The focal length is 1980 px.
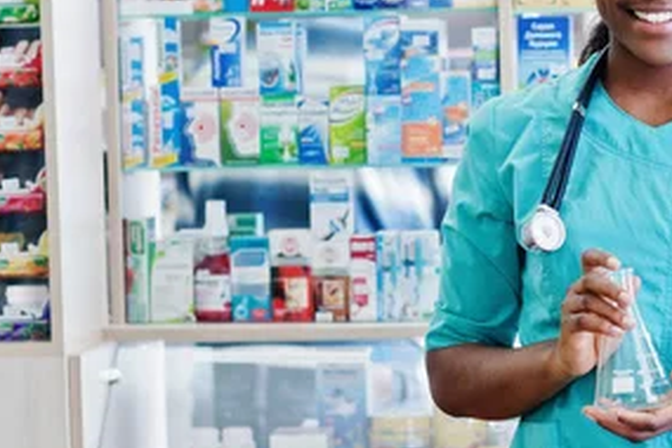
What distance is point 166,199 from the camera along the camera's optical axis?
13.1 feet

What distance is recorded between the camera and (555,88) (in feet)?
6.69

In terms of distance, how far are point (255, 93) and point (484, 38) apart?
46cm

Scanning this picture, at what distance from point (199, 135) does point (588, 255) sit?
211cm

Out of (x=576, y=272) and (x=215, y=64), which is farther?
(x=215, y=64)

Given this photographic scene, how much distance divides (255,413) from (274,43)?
72 cm

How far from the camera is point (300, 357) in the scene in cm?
387

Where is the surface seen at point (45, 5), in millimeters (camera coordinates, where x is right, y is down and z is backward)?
(-533, -402, -3658)

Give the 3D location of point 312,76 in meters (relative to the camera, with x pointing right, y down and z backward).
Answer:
(-0.05, -0.29, -3.87)

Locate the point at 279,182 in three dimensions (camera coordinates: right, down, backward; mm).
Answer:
(-112, -82, -3929)

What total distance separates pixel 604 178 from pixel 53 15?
1.91 meters

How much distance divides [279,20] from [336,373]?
70 cm

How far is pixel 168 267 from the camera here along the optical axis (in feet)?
12.7

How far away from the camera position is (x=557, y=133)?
6.52 feet

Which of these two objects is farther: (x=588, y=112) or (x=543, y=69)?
(x=543, y=69)

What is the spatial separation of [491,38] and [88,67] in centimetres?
78

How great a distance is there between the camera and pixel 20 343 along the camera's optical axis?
12.3 feet

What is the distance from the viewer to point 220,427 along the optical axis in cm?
386

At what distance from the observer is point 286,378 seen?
3860 millimetres

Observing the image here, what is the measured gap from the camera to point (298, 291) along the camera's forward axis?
3.86 meters
